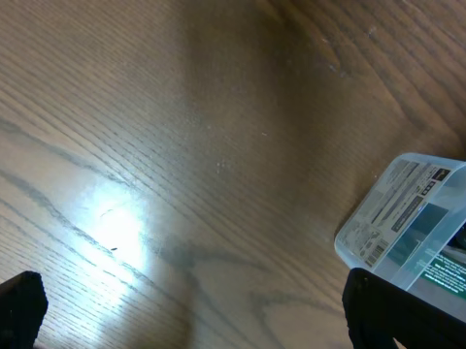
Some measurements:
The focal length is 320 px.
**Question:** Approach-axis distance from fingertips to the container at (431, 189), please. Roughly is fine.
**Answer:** 12 centimeters

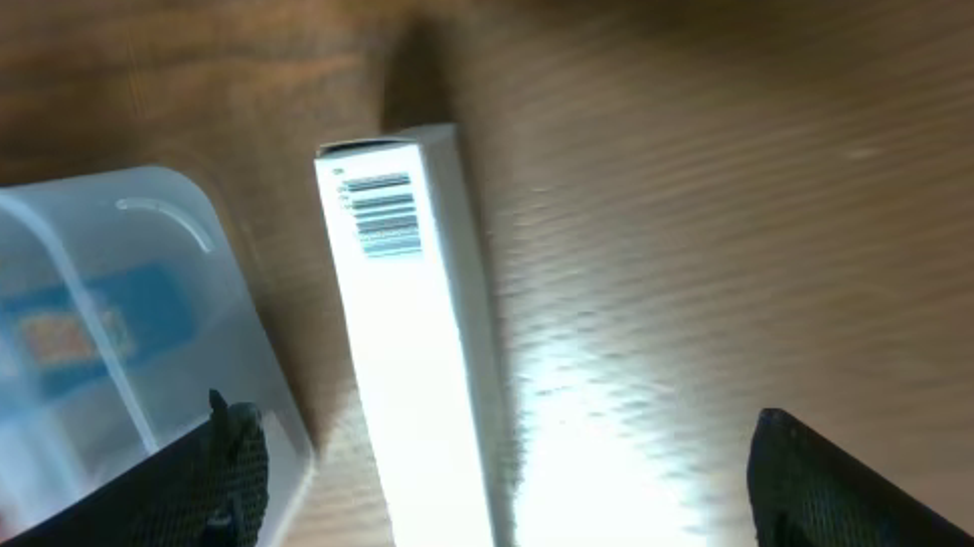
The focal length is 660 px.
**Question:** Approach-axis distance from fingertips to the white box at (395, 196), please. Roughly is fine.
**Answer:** 5 centimeters

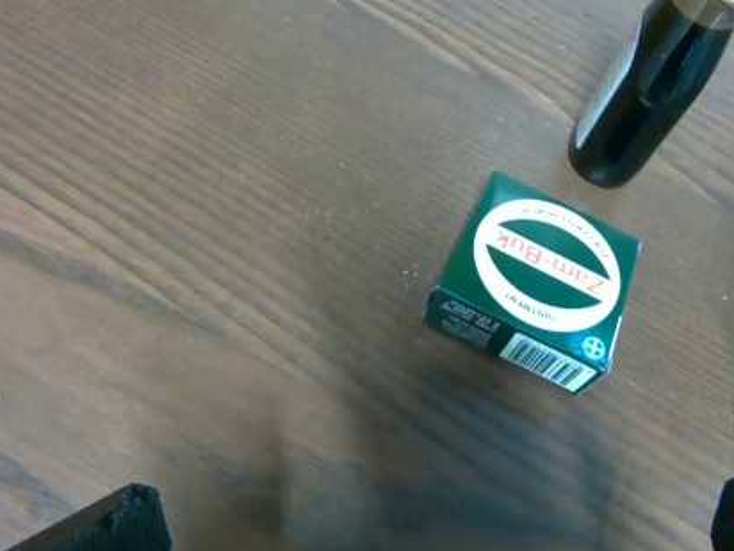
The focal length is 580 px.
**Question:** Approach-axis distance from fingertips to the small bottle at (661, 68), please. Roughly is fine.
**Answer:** 16 centimeters

